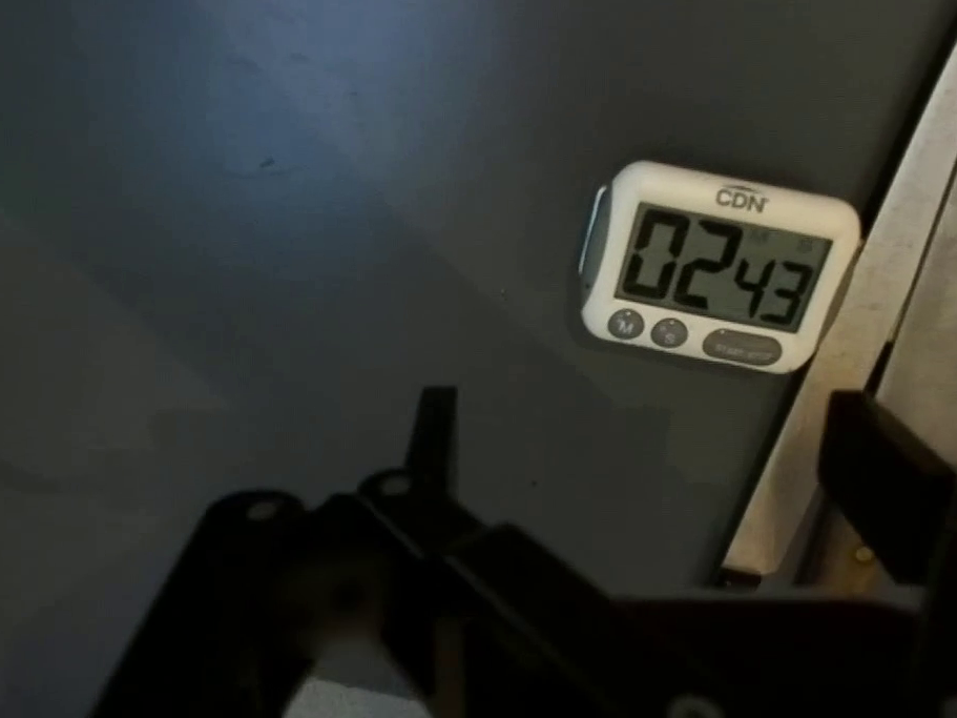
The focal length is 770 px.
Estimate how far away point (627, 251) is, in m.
0.25
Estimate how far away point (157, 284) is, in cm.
30.0
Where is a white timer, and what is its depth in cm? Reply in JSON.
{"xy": [718, 253], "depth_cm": 24.9}
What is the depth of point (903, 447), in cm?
13.3
